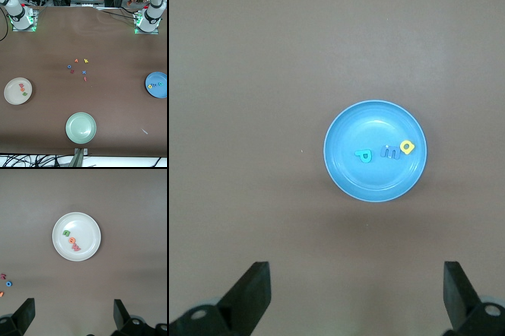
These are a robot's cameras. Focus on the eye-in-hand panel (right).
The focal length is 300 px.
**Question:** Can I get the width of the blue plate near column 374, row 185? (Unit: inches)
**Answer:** 7.8in.

